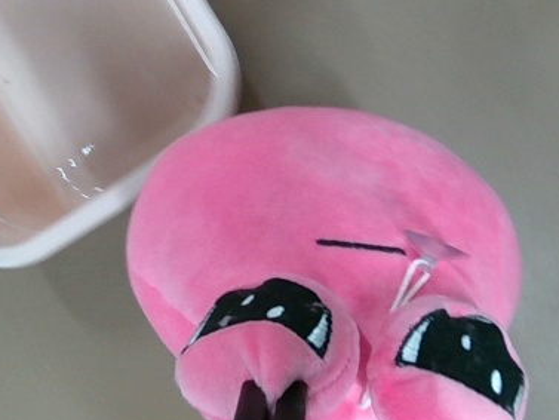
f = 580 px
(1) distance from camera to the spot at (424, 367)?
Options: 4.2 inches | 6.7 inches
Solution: 6.7 inches
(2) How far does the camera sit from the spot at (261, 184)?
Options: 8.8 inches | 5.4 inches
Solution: 8.8 inches
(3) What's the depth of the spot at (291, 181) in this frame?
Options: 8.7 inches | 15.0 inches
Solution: 8.7 inches
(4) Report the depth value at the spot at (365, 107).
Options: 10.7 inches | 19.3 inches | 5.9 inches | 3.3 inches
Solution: 19.3 inches
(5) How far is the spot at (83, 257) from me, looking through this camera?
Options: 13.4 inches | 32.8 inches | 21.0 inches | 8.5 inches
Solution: 21.0 inches
